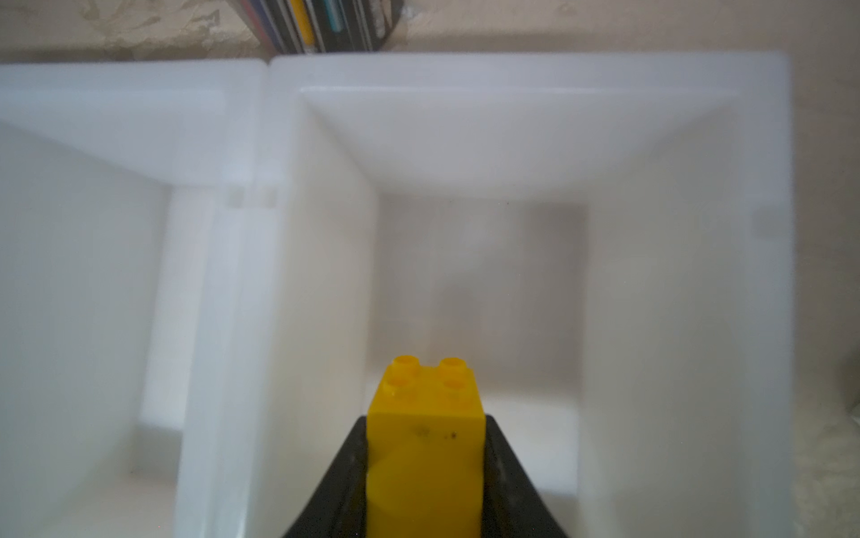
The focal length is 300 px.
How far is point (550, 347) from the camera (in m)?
0.14
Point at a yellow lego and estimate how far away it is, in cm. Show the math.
Pixel: (425, 413)
Opposite edges: (368, 446), (483, 446)
Size in pixels = 483 - 368 = 115 px
Actual size ~ 2.9 cm
Distance from the camera = focal length * actual size / size in pixels = 300 * 2.9 / 115 = 7.6 cm
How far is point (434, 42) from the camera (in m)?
0.16
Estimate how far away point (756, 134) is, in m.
0.07
